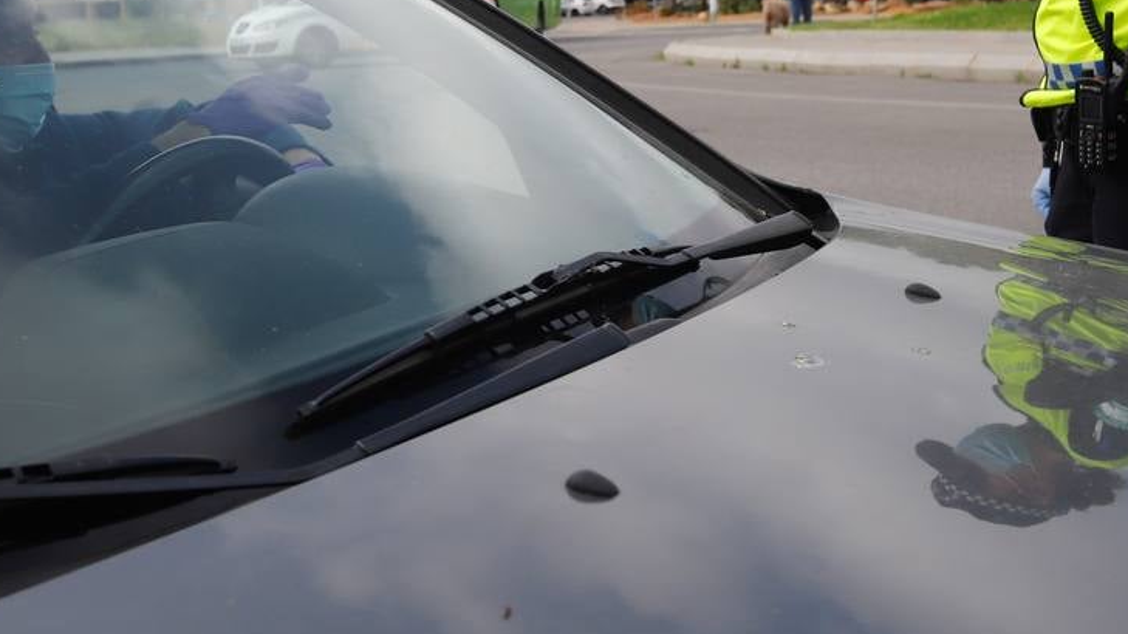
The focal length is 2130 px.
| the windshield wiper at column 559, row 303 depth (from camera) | 6.7 ft |
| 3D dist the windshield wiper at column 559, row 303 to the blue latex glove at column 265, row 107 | 2.0 ft |
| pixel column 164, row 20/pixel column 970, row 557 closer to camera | pixel column 970, row 557 |
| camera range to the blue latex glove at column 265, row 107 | 8.2 ft |
